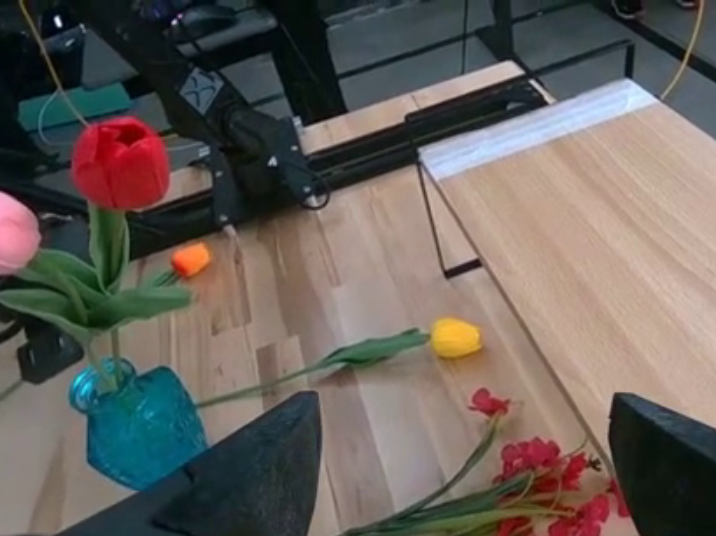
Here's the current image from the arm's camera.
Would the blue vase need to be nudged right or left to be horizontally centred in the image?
right

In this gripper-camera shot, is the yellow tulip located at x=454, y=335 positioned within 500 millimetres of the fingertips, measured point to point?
Yes

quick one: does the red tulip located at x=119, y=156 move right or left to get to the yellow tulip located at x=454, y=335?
right

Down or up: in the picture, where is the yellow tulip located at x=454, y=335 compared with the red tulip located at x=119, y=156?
down

